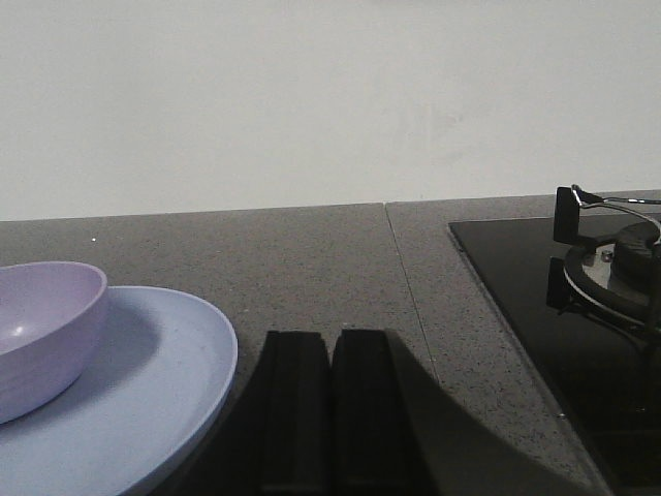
From the camera's viewpoint, the closer of the light blue plate @ x=156, y=383 and the point at x=398, y=407 is the point at x=398, y=407.
Measured point to point, the point at x=231, y=112 and the black gas hob @ x=578, y=311 are 0.428 m apart.
Measured from the camera, the black gas hob @ x=578, y=311 is 0.361 m away.
Seen from the camera, the point at x=563, y=404 lies at a depth of 0.275 m.
Seen from the camera, the point at x=231, y=112 lies further off than the point at x=463, y=342 by about 0.268 m.
The Euclidean distance from the point at x=62, y=282 to the light blue plate @ x=156, y=383 measures 0.102 m.
